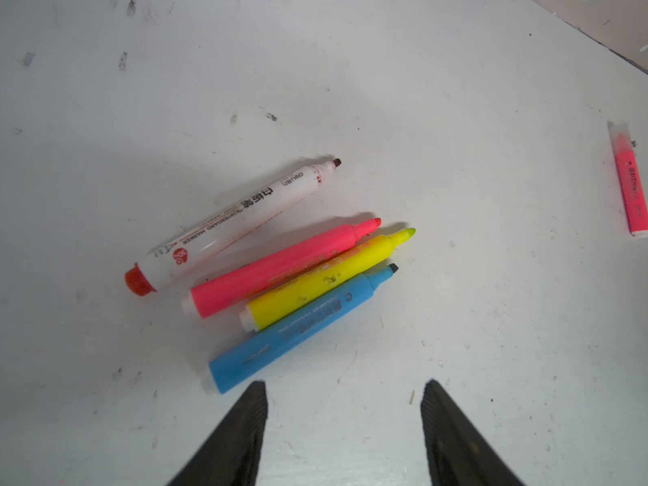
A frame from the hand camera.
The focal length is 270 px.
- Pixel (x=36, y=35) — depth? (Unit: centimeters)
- 15.1 centimeters.
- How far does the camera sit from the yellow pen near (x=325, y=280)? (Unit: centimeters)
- 15.6 centimeters.
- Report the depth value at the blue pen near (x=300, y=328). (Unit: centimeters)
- 14.8 centimeters.
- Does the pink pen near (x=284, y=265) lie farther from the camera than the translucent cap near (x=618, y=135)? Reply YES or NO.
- NO.
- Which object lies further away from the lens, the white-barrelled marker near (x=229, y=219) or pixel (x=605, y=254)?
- Pixel (x=605, y=254).
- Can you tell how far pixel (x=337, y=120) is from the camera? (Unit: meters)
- 0.196 meters.
